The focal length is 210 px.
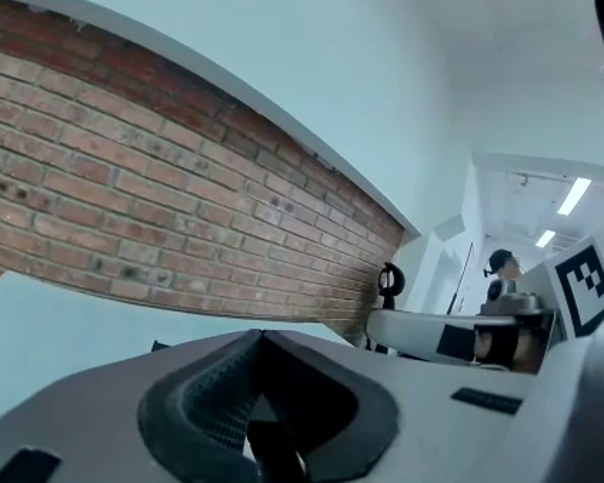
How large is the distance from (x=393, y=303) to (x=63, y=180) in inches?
52.59

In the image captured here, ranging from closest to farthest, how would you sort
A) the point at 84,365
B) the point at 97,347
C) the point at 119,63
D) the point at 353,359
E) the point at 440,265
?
1. the point at 353,359
2. the point at 84,365
3. the point at 97,347
4. the point at 119,63
5. the point at 440,265

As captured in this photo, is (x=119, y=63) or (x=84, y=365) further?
(x=119, y=63)

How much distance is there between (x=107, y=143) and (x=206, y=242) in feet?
1.27

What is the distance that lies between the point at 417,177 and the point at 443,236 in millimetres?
629

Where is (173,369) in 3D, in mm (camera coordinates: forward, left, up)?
(65, 45, -49)

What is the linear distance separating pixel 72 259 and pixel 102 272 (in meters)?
0.09

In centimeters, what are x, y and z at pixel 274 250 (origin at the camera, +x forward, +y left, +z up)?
(79.4, 9.9, -3.5)

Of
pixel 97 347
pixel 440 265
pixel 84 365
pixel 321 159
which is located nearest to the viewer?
pixel 84 365

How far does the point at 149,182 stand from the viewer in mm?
455

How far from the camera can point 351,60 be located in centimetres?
64.7

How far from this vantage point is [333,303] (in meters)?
1.14

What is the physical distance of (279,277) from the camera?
84.2 cm

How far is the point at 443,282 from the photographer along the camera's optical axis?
216.0 cm

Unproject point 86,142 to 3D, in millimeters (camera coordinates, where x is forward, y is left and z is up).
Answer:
(322, 504, 234)

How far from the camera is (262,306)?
2.686 feet

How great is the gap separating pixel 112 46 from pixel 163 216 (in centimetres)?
48.9

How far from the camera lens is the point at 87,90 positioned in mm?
283

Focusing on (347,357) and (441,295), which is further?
(441,295)

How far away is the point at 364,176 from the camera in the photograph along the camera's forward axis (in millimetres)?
828

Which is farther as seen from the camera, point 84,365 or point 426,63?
point 426,63

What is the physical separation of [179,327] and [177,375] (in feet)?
1.82

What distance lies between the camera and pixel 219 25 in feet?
1.11
